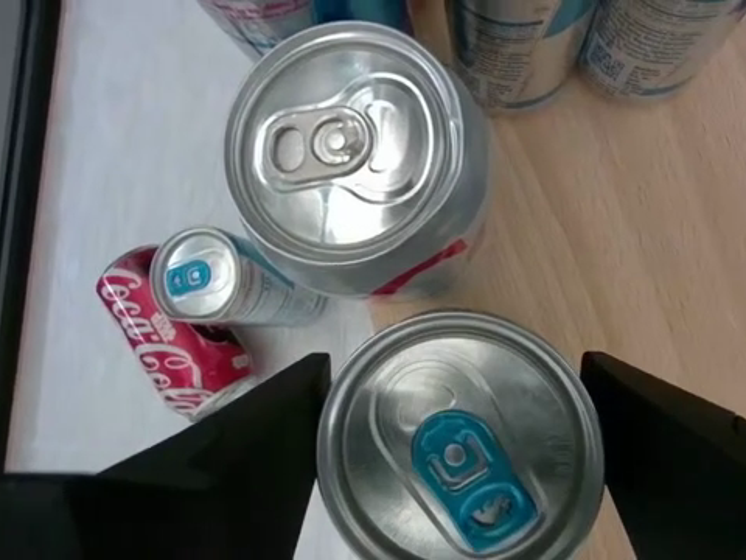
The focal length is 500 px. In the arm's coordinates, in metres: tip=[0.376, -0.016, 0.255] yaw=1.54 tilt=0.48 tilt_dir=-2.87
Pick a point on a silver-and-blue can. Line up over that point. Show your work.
Silver-and-blue can: pixel (463, 444)
Where the gripper would land: (450, 372)
Gap right in the picture ~ 0.003 m
Gap up in the picture ~ -0.012 m
Picture right, in the arm's axes = (cos(yaw), sin(yaw)) = (cos(1.54), sin(1.54)) = (0.031, 1.000)
Picture up, in the arm's axes = (-sin(yaw), cos(yaw)) = (-1.000, 0.031)
Move = gap right * picture right + gap up * picture up = 0.003 * (0.031, 1.000) + (-0.012) * (-1.000, 0.031) = (0.012, 0.003) m
Goal = tip + move = (0.376, -0.016) + (0.012, 0.003) = (0.388, -0.013) m
Length of the move = sqrt(0.012**2 + 0.003**2) = 0.012 m
Lined up before moving (within 0.02 m)? 0.012 < 0.02, so yes
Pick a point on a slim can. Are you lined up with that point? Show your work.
Slim can: pixel (201, 279)
Where the gripper would land: (450, 372)
Gap right in the picture ~ -0.136 m
Gap up in the picture ~ 0.038 m
Picture right, in the arm's axes = (cos(yaw), sin(yaw)) = (cos(1.54), sin(1.54)) = (0.031, 1.000)
Picture up, in the arm's axes = (-sin(yaw), cos(yaw)) = (-1.000, 0.031)
Move = gap right * picture right + gap up * picture up = -0.136 * (0.031, 1.000) + 0.038 * (-1.000, 0.031) = (-0.042, -0.135) m
Goal = tip + move = (0.376, -0.016) + (-0.042, -0.135) = (0.334, -0.151) m
Length of the move = sqrt((-0.042)**2 + (-0.135)**2) = 0.141 m
Lined up (within 0.02 m)? 0.141 >= 0.02, so no
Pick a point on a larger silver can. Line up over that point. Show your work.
Larger silver can: pixel (345, 148)
Where the gripper would land: (450, 372)
Gap right in the picture ~ -0.021 m
Gap up in the picture ~ 0.047 m
Picture right, in the arm's axes = (cos(yaw), sin(yaw)) = (cos(1.54), sin(1.54)) = (0.031, 1.000)
Picture up, in the arm's axes = (-sin(yaw), cos(yaw)) = (-1.000, 0.031)
Move = gap right * picture right + gap up * picture up = -0.021 * (0.031, 1.000) + 0.047 * (-1.000, 0.031) = (-0.048, -0.020) m
Goal = tip + move = (0.376, -0.016) + (-0.048, -0.020) = (0.328, -0.036) m
Length of the move = sqrt((-0.048)**2 + (-0.020)**2) = 0.052 m
Lined up before moving (within 0.02 m)? 0.052 >= 0.02, so no
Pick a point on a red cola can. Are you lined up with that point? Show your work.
Red cola can: pixel (157, 336)
Where the gripper would land: (450, 372)
Gap right in the picture ~ -0.207 m
Gap up in the picture ~ 0.010 m
Picture right, in the arm's axes = (cos(yaw), sin(yaw)) = (cos(1.54), sin(1.54)) = (0.031, 1.000)
Picture up, in the arm's axes = (-sin(yaw), cos(yaw)) = (-1.000, 0.031)
Move = gap right * picture right + gap up * picture up = -0.207 * (0.031, 1.000) + 0.010 * (-1.000, 0.031) = (-0.016, -0.207) m
Goal = tip + move = (0.376, -0.016) + (-0.016, -0.207) = (0.360, -0.223) m
Length of the move = sqrt((-0.016)**2 + (-0.207)**2) = 0.208 m
Lined up (within 0.02 m)? 0.208 >= 0.02, so no
